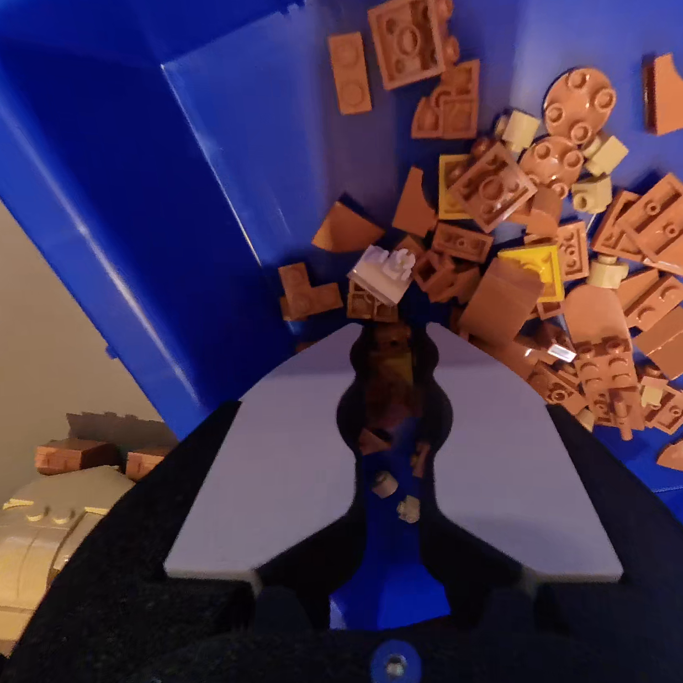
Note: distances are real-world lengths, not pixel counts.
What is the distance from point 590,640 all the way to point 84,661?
0.202 ft

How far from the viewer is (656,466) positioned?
0.150 metres

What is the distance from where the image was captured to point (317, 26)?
0.110 m

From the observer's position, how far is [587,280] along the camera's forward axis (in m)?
0.121

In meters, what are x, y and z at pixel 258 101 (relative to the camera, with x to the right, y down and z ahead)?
(-0.020, -0.061, 0.121)

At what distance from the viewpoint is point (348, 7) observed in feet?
0.351

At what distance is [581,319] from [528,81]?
66 millimetres

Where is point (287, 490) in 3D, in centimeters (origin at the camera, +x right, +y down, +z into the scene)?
(-0.8, 2.5, 7.5)

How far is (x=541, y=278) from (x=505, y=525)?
77mm

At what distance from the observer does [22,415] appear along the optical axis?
7.79 inches

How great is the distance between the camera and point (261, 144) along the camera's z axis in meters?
0.126

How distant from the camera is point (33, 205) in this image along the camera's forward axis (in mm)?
93

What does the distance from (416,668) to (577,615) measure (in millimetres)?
23

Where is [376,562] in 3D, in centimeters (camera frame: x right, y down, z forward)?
(1.5, 8.8, 17.2)

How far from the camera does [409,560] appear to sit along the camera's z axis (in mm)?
174

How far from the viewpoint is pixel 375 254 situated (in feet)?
0.403
